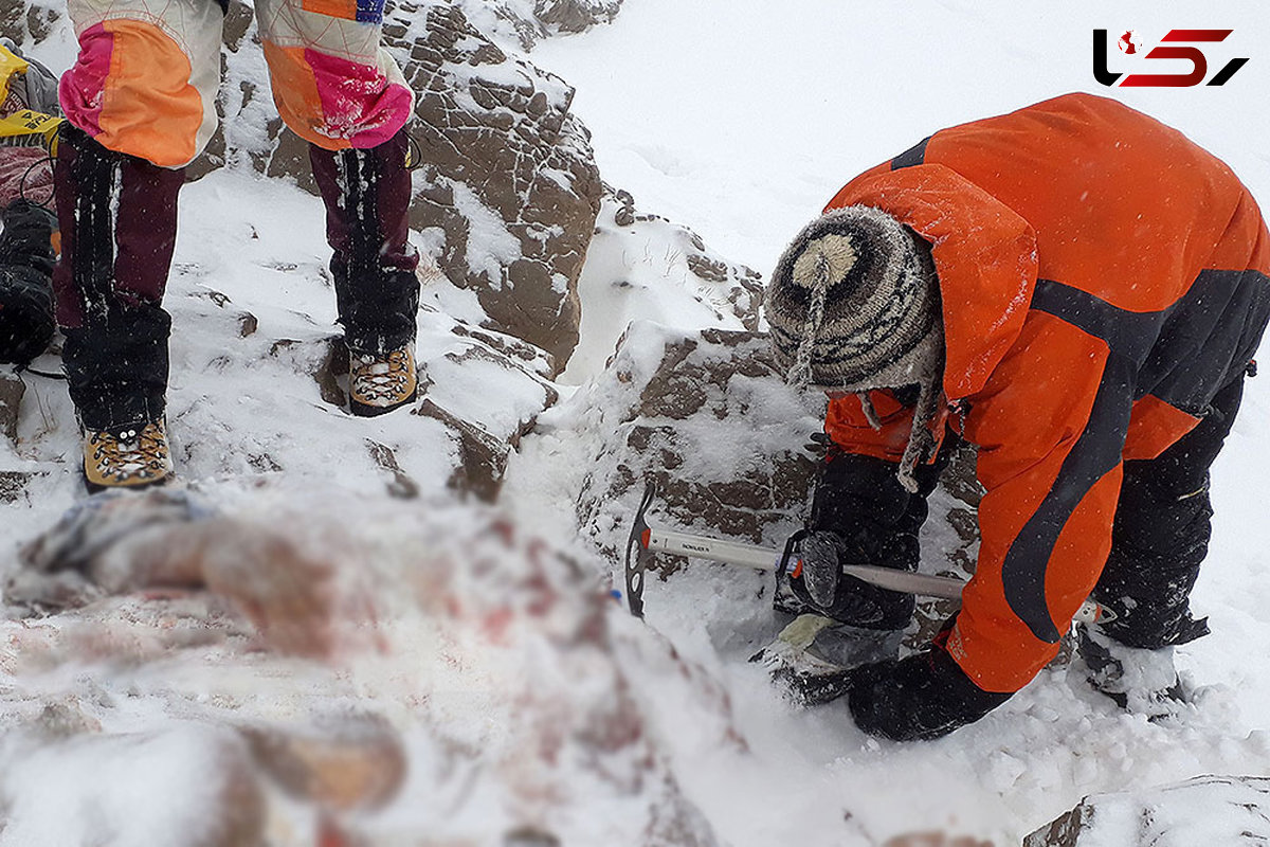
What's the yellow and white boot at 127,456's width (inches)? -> Around 4.6 inches.
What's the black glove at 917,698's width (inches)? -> Around 4.6 inches.
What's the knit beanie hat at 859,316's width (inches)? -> Around 8.2 inches.
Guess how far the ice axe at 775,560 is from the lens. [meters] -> Around 1.691 meters.
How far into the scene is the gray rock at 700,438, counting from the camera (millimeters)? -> Around 1944 millimeters.
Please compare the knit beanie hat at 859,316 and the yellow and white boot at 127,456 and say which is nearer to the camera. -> The knit beanie hat.
